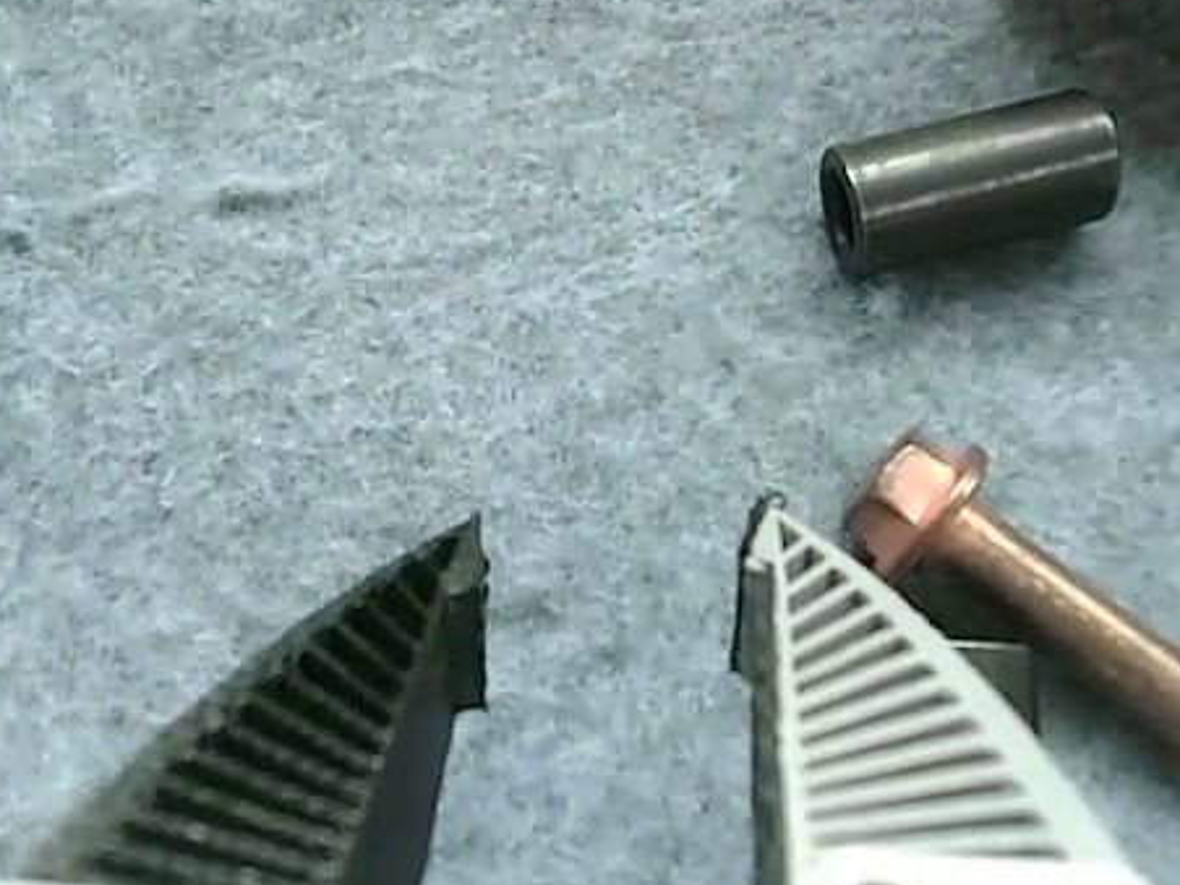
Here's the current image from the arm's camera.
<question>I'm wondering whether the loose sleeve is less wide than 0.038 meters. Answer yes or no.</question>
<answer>yes</answer>
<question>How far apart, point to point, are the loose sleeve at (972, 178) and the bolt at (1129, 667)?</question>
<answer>0.06 meters</answer>
